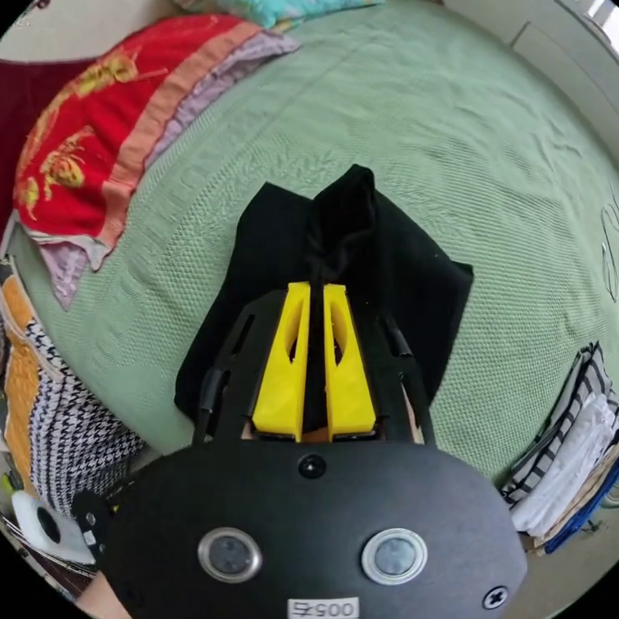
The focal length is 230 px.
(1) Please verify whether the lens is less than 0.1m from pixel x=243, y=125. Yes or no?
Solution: no
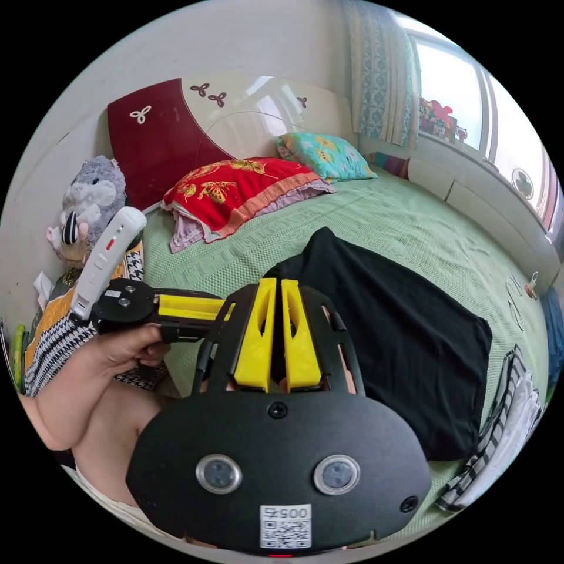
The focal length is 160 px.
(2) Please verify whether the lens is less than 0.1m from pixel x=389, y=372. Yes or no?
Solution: no
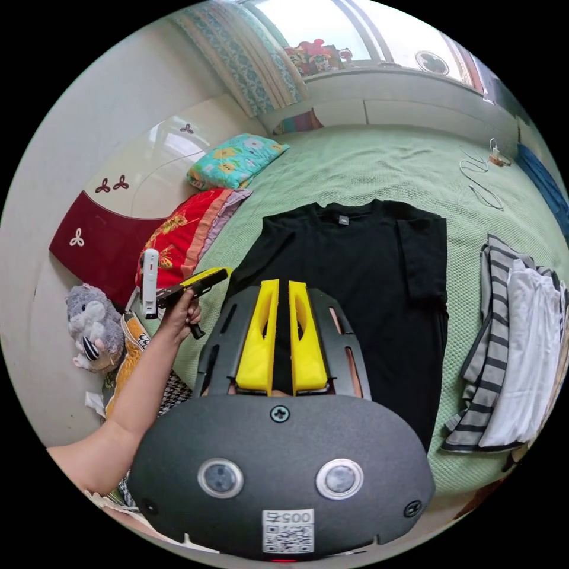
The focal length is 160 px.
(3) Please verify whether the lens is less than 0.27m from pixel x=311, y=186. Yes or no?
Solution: no
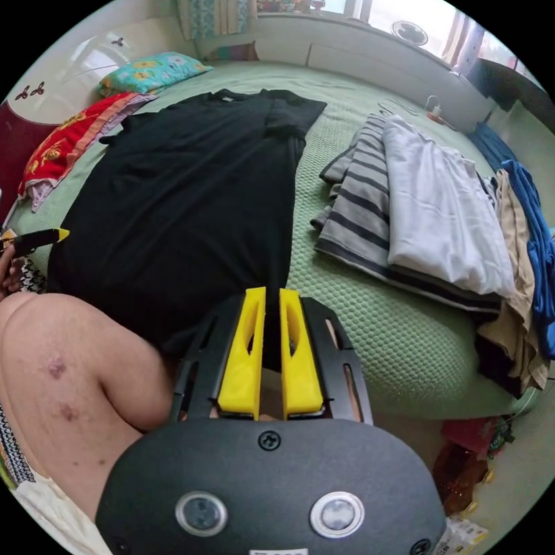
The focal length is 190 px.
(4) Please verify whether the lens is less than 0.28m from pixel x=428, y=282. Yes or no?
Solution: yes
